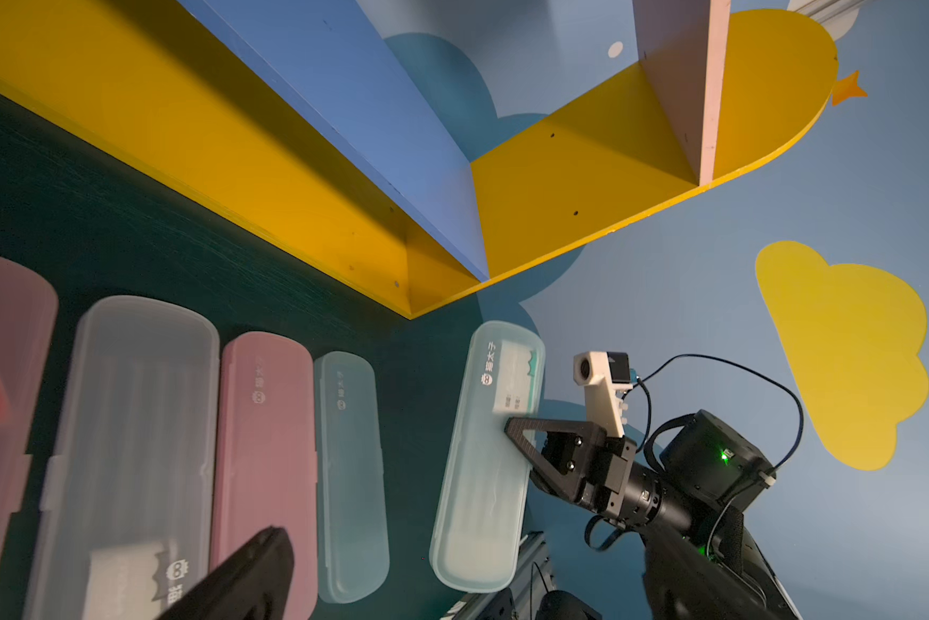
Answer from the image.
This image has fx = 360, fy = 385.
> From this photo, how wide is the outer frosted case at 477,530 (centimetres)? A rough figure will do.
7 cm.
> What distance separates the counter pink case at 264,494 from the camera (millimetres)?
274 mm.
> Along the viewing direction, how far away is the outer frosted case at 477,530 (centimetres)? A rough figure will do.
30 cm.
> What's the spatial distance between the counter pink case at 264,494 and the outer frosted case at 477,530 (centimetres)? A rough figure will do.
17 cm.
